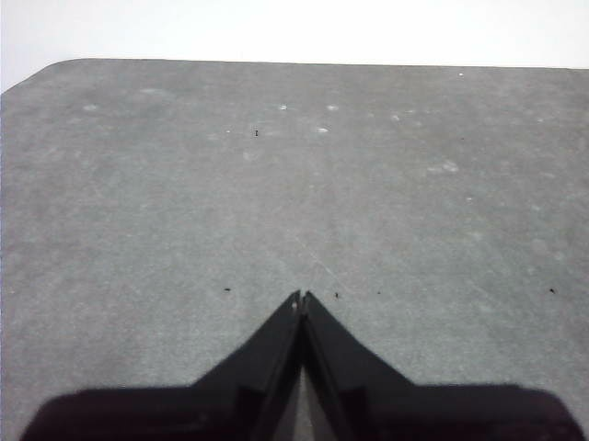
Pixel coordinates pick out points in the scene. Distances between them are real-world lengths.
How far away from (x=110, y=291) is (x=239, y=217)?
0.369 feet

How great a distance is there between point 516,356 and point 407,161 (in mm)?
236

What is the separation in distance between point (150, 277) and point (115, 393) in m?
0.242

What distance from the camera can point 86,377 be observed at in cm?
22.3

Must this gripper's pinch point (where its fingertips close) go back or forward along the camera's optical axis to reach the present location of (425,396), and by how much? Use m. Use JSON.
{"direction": "back", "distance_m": 0.077}

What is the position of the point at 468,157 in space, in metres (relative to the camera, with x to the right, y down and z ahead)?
(0.175, -0.067, 0.439)

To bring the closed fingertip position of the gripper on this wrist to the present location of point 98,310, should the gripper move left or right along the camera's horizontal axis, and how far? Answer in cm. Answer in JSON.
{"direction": "left", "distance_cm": 12.6}

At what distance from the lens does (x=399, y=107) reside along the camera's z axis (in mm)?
551

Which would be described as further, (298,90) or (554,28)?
(554,28)

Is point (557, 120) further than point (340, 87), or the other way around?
point (340, 87)

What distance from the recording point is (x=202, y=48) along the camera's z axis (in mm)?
690

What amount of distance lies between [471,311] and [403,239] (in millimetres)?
78

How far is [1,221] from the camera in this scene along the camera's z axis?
330mm

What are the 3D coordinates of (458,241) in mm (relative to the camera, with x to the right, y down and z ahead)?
(122, 15, 324)

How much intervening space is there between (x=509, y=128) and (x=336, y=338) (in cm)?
49.0

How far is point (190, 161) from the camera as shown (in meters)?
0.419

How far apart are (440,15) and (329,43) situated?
0.179 meters

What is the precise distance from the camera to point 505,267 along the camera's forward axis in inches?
11.85

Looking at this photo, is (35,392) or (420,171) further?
(420,171)

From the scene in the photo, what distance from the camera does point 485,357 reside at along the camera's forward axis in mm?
239

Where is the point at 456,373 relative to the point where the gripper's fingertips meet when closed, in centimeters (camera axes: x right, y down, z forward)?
(8.5, 5.7, 9.8)

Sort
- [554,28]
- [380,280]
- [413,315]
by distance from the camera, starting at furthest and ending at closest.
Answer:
[554,28], [380,280], [413,315]

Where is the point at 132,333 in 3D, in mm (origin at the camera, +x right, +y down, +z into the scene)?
(-100, 66, 247)

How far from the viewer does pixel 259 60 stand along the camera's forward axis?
70.3 centimetres

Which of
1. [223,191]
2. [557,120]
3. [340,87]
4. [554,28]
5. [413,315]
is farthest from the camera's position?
[554,28]

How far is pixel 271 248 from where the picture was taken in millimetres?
312

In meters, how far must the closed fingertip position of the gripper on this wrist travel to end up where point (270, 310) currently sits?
0.136
